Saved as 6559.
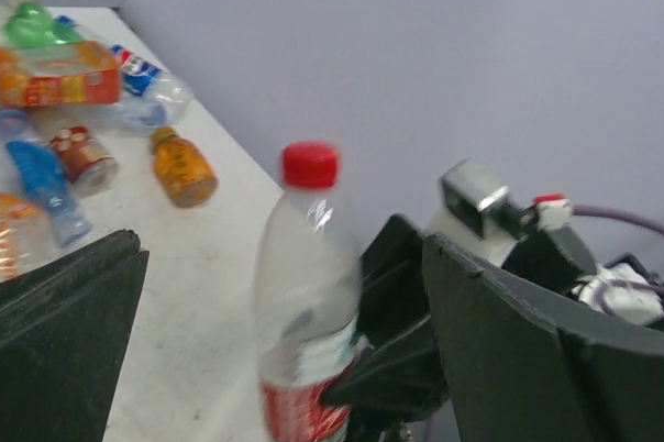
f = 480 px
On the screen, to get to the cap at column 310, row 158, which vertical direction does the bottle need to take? up
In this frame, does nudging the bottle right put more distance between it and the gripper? Yes.
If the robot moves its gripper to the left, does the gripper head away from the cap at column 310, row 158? Yes.
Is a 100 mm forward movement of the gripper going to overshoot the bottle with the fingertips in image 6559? Yes.
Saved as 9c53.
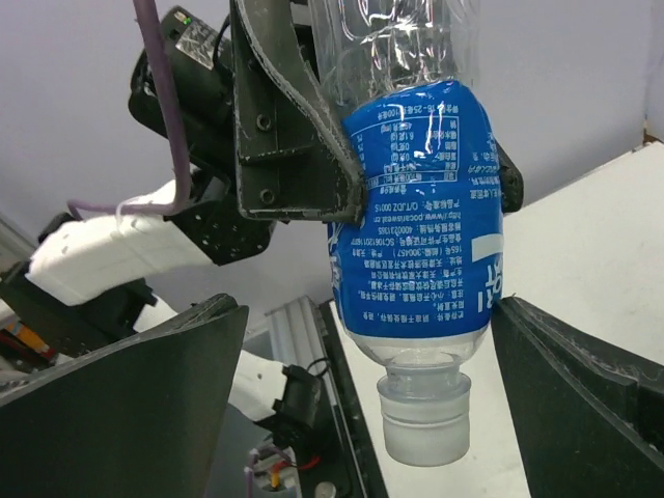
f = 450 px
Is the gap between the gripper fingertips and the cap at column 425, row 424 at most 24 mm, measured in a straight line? No.
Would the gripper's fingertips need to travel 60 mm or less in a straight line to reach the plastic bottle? Yes.
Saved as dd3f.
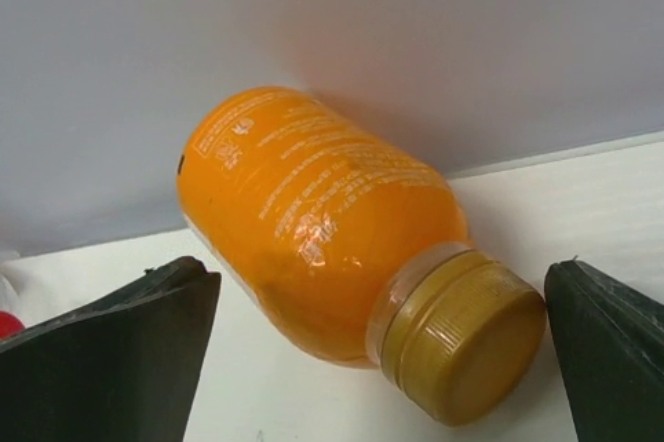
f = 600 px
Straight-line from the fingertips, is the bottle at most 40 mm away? Yes.
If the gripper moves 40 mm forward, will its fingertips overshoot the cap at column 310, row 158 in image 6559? No.
